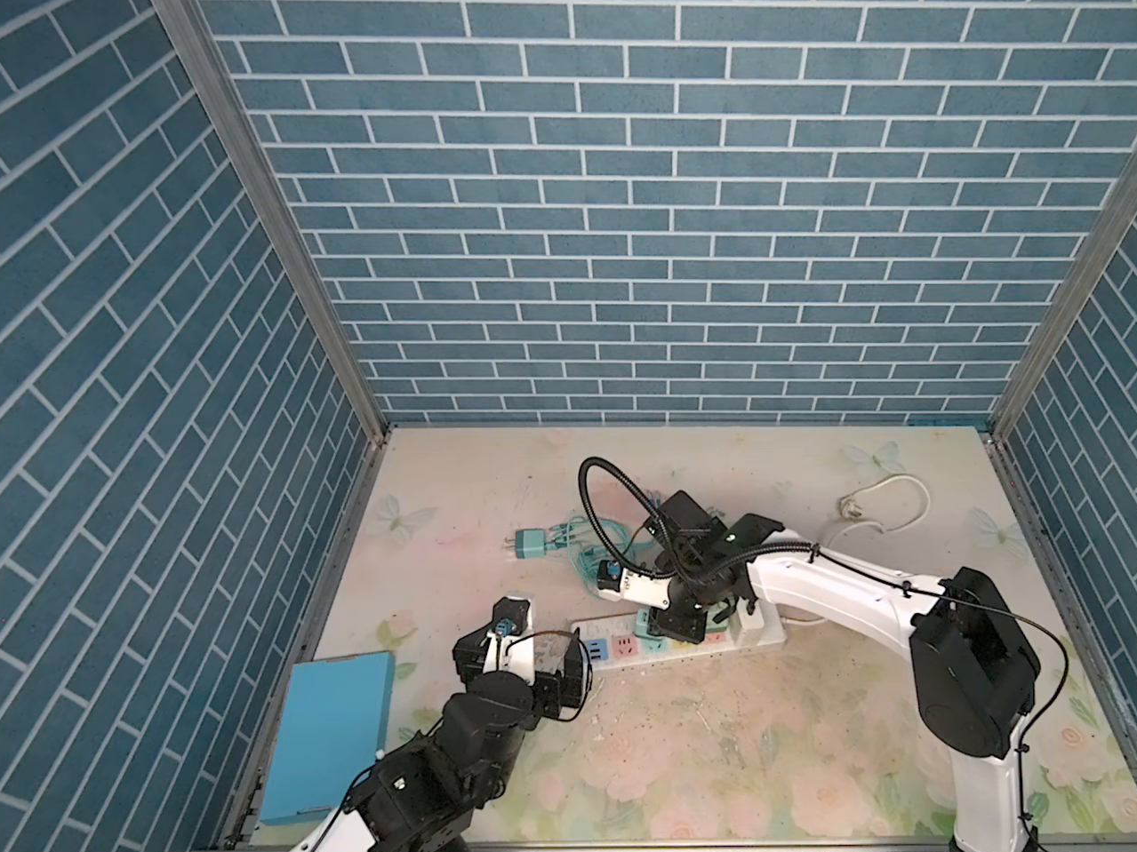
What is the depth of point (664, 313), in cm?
109.1
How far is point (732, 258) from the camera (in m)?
1.013
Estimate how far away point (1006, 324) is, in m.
1.115
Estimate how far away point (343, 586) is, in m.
1.018
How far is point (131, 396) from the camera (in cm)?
69.2
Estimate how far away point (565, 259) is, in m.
1.016
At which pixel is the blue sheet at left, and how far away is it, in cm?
(332, 723), 85.0 cm
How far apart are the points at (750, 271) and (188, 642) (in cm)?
91.0
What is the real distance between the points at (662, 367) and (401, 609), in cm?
59.2
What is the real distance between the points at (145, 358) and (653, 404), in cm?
76.2
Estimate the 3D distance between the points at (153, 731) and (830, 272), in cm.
106.9
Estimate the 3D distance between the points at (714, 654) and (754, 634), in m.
0.067
